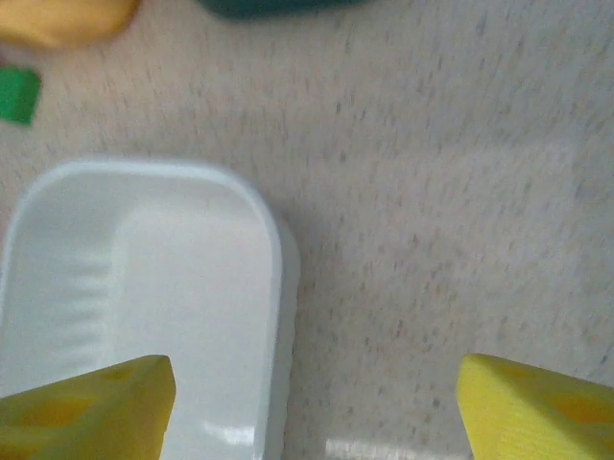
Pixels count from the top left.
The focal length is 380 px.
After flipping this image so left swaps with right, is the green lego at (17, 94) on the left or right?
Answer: right
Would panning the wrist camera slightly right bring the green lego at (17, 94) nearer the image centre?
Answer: no
